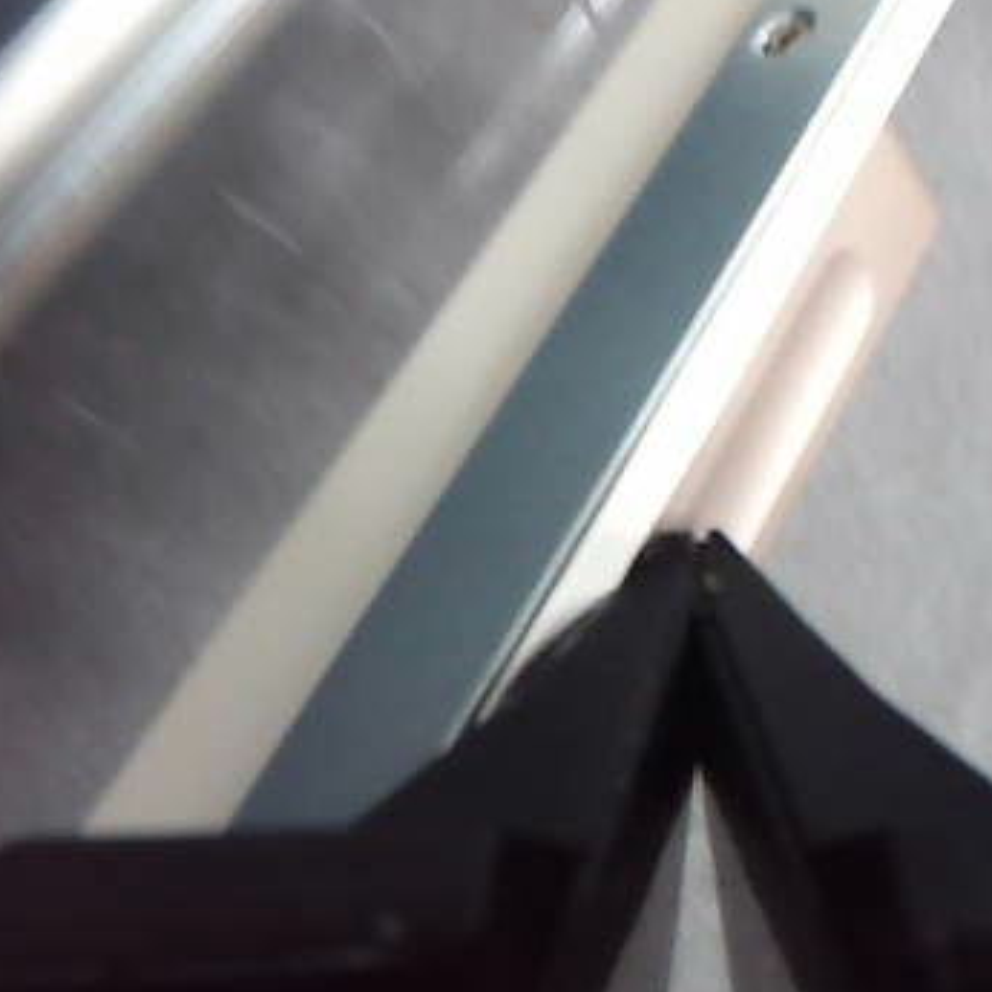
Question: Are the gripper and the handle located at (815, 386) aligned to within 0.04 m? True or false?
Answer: True

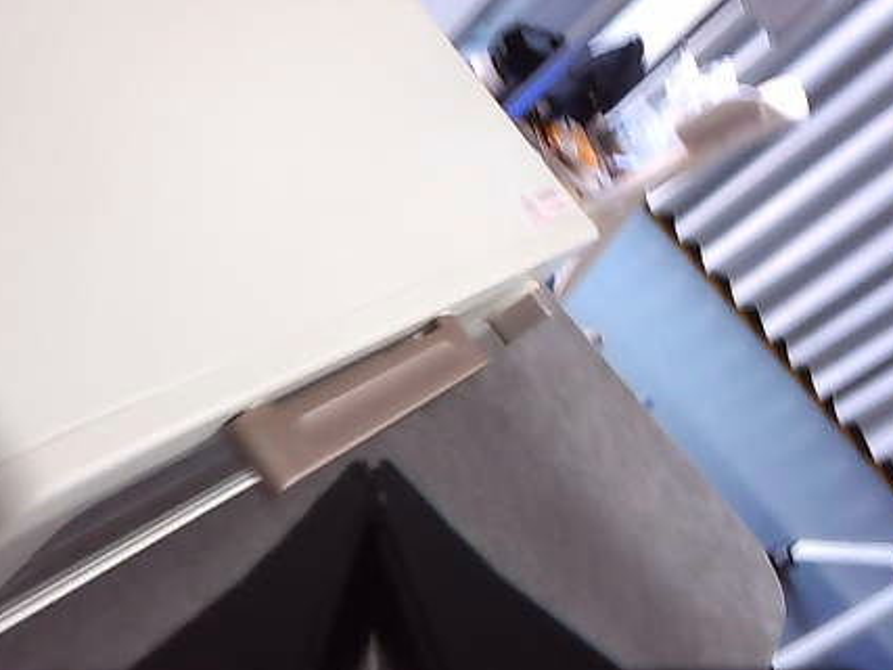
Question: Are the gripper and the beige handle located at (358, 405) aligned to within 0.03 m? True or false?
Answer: False

